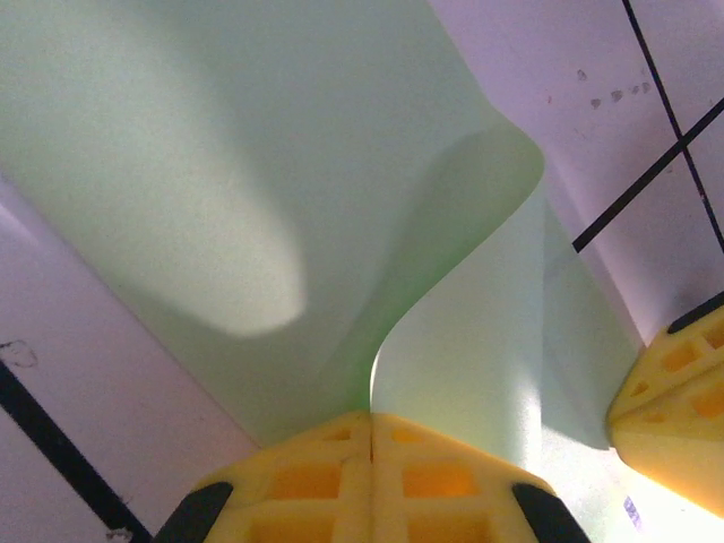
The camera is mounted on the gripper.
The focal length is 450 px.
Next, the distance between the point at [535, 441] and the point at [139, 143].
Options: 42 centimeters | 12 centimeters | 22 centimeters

12 centimeters

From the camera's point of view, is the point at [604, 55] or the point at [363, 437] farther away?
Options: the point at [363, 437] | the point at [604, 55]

the point at [604, 55]

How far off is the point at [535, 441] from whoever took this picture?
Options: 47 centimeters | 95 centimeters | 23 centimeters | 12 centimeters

12 centimeters

